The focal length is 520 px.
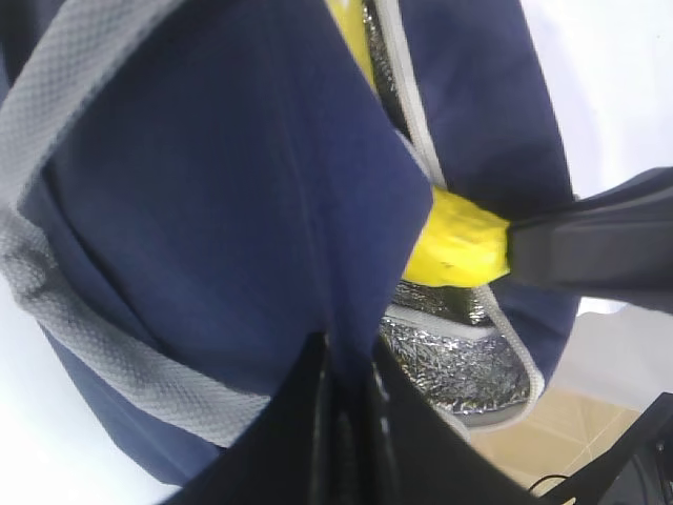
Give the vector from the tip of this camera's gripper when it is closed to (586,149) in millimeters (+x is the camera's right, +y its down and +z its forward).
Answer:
(231, -115, 367)

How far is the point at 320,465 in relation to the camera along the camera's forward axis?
7.3 centimetres

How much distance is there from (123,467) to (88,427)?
0.03 metres

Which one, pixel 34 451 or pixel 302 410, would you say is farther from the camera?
pixel 34 451

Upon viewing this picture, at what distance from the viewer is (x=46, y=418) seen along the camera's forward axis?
0.28 metres

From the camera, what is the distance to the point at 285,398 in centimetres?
8.8

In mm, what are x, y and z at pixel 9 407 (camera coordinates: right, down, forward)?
(-172, 91, 276)

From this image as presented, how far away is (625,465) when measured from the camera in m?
0.56

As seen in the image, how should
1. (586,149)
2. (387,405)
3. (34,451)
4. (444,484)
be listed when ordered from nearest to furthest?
(444,484) → (387,405) → (34,451) → (586,149)

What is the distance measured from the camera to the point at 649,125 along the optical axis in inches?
20.97

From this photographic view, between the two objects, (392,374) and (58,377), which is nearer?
(392,374)

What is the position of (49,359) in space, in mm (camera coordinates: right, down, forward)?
(-155, 67, 284)

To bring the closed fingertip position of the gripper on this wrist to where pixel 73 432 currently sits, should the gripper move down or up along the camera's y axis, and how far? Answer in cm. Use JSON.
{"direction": "down", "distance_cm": 7.5}

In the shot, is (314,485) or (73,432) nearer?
(314,485)

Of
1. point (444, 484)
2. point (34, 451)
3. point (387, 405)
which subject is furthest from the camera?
point (34, 451)

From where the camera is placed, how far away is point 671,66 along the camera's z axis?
550 mm

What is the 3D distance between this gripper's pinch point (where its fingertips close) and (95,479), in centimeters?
24.9

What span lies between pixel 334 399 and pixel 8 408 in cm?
25.3

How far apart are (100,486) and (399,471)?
0.30 meters

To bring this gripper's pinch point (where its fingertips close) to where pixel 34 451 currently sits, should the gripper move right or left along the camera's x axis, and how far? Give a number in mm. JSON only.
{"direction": "left", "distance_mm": 166}

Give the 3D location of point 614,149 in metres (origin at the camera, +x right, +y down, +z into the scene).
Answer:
(0.270, -0.083, 0.507)

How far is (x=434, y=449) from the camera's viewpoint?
0.240 feet

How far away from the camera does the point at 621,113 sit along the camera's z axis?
510 millimetres

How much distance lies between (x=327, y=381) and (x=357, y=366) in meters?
0.01

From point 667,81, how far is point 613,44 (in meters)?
0.10

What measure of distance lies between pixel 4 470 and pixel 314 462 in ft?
0.93

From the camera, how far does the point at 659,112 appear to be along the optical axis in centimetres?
54.1
